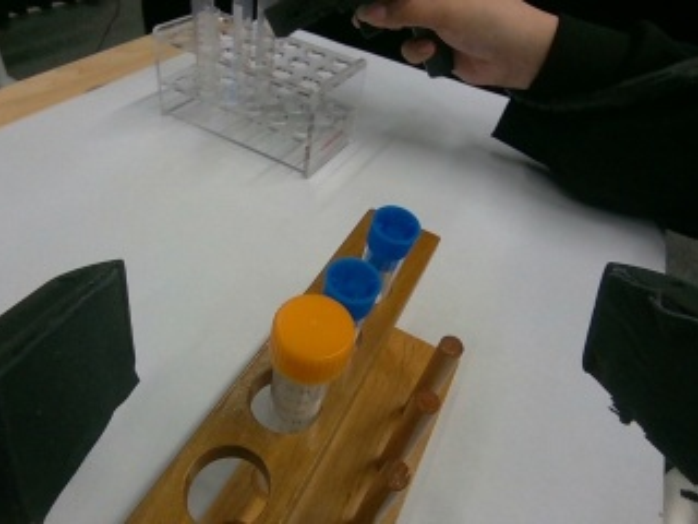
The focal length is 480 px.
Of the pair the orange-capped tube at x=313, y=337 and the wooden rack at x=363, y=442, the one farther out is the wooden rack.
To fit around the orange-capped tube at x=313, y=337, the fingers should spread two centimetres.
